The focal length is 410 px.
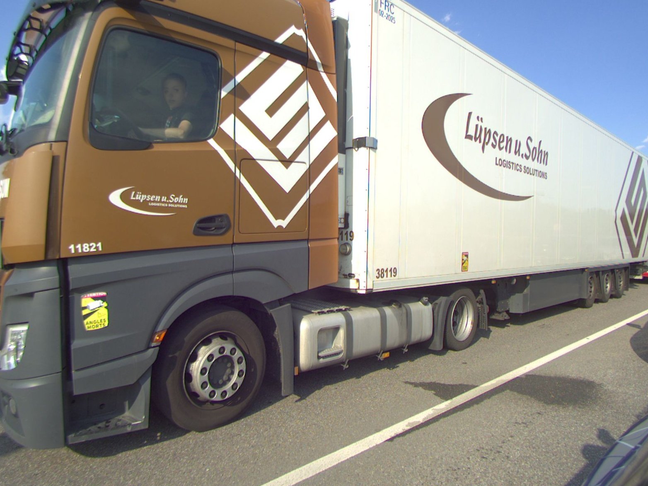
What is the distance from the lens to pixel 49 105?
247cm

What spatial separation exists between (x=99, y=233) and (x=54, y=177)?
16.1 inches

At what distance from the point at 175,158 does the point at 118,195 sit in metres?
0.46

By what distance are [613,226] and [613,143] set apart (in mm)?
1881

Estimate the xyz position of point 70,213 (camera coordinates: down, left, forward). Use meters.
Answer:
(-0.17, 1.56, 2.44)

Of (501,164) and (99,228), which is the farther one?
(501,164)

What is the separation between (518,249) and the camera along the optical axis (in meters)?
6.65

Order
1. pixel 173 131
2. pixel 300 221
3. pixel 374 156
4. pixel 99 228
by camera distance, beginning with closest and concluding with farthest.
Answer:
pixel 99 228 < pixel 173 131 < pixel 300 221 < pixel 374 156

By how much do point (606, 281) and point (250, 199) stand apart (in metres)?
10.1

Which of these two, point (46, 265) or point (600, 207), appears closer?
point (46, 265)

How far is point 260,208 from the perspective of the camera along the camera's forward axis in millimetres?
3361

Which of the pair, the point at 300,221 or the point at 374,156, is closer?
the point at 300,221

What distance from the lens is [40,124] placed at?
241cm

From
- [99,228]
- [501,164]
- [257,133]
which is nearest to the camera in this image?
[99,228]

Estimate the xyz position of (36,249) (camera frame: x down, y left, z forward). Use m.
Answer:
(0.04, 1.70, 2.34)

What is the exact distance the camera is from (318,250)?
3.80 m

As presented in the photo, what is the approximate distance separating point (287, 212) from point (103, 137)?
154 centimetres

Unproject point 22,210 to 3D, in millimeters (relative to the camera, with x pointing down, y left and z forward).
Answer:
(-185, 1772, 2317)

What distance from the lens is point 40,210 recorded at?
2.34 m

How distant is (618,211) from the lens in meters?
10.5

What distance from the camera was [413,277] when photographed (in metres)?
4.71

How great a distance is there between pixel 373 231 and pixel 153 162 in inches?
90.8

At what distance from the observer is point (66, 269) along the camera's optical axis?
2.48m
